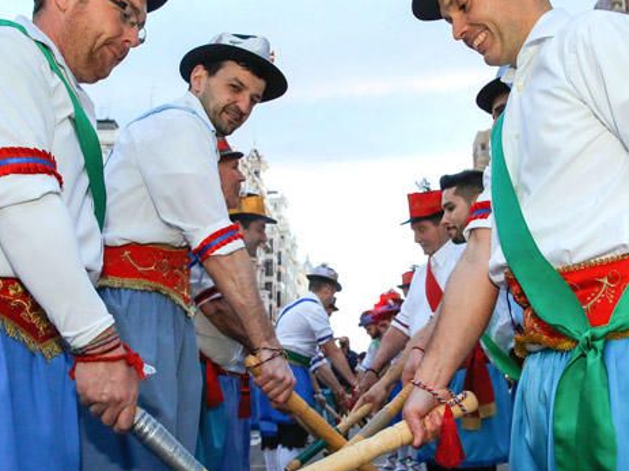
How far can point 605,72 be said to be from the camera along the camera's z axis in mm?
1969

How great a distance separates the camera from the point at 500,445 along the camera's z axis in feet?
15.7

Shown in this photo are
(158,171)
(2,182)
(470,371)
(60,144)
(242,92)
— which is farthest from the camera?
(470,371)

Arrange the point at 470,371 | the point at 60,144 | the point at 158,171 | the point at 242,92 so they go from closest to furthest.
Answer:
the point at 60,144, the point at 158,171, the point at 242,92, the point at 470,371

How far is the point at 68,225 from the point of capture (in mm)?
1974

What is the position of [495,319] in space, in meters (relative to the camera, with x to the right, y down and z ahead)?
(0.96, 0.45, 4.03)

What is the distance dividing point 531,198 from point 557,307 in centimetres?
32

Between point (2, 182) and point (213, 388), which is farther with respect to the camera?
point (213, 388)

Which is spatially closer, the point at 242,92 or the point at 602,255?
the point at 602,255

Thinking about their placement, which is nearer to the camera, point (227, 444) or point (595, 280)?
point (595, 280)

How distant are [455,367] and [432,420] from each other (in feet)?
0.56

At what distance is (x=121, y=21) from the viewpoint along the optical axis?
2.55m

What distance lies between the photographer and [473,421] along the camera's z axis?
3.59 metres

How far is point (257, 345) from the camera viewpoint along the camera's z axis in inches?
127

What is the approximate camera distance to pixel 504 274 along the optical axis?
2.24 metres

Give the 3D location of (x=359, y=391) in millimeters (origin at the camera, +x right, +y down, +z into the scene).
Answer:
(401, 1390, 6768)

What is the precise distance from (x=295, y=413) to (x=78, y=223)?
1392mm

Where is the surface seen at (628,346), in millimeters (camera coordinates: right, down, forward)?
(791, 281, 1903)

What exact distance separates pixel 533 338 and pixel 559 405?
0.89ft

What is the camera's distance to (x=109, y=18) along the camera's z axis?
2.52 m

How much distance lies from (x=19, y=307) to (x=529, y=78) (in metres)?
1.58

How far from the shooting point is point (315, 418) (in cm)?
327

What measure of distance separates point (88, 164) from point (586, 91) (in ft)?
4.81
